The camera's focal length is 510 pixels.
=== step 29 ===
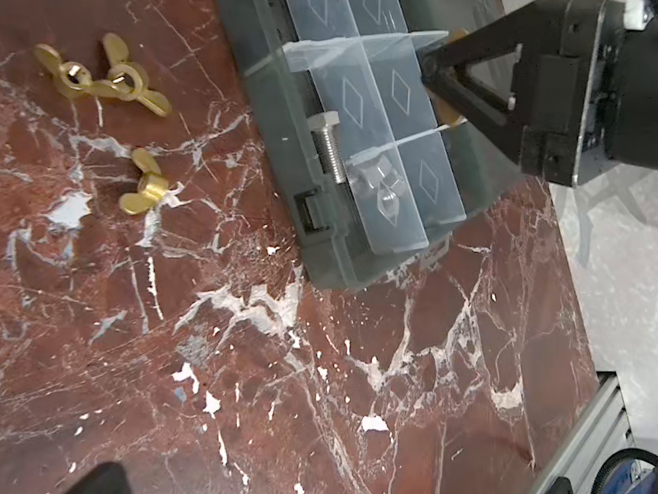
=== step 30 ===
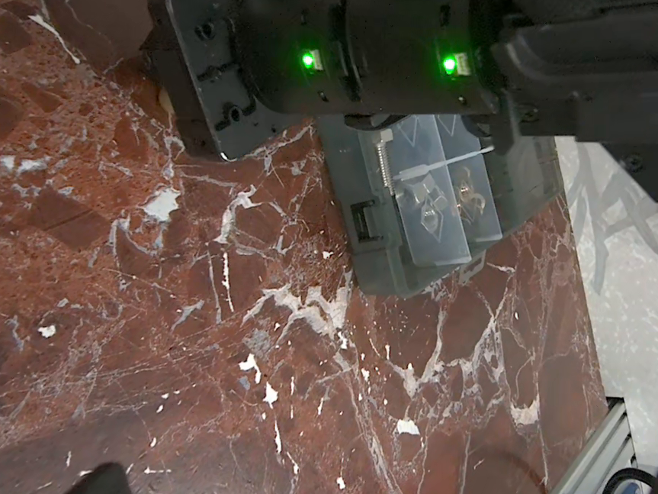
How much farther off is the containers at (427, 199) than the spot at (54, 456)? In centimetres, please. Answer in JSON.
{"estimate_cm": 13.9}
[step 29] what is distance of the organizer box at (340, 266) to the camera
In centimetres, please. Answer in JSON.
{"estimate_cm": 33.1}
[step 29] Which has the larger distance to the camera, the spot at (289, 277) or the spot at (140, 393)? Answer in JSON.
{"estimate": "spot at (289, 277)"}
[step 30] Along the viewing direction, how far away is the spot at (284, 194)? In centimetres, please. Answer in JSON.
{"estimate_cm": 35.0}
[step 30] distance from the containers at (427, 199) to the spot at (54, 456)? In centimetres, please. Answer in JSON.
{"estimate_cm": 27.0}
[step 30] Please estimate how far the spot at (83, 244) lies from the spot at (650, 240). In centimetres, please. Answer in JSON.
{"estimate_cm": 67.0}
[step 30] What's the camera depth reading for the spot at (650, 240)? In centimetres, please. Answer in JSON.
{"estimate_cm": 64.6}
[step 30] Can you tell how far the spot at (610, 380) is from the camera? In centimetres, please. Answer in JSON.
{"estimate_cm": 71.5}
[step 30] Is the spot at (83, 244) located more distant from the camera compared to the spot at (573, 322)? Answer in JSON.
{"estimate": false}
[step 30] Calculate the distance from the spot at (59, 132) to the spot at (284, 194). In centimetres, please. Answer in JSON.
{"estimate_cm": 13.4}
